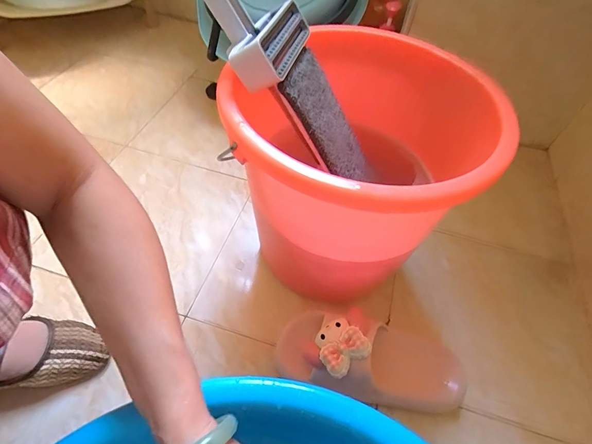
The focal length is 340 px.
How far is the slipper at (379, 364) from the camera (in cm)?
45.1
